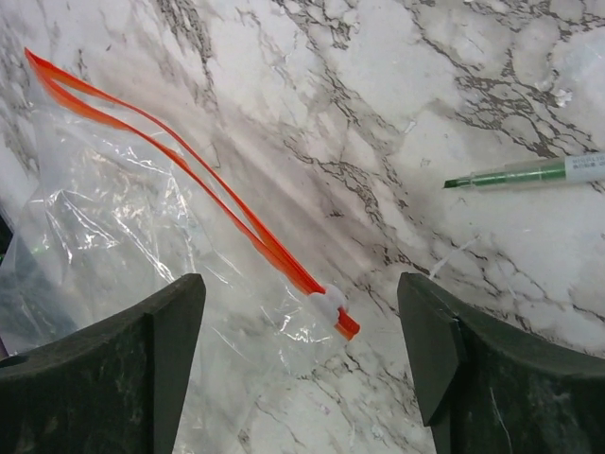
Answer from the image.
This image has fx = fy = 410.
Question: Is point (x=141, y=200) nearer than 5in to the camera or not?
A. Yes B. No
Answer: B. No

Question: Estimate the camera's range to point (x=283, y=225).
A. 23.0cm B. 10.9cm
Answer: A. 23.0cm

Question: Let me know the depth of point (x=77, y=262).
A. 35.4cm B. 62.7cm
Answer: A. 35.4cm

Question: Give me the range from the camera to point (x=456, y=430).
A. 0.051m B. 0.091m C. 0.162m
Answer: B. 0.091m

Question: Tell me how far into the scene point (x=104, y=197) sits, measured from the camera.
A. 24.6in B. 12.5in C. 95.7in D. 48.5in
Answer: B. 12.5in

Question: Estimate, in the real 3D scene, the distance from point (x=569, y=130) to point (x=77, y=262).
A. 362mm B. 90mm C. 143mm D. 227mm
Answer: A. 362mm

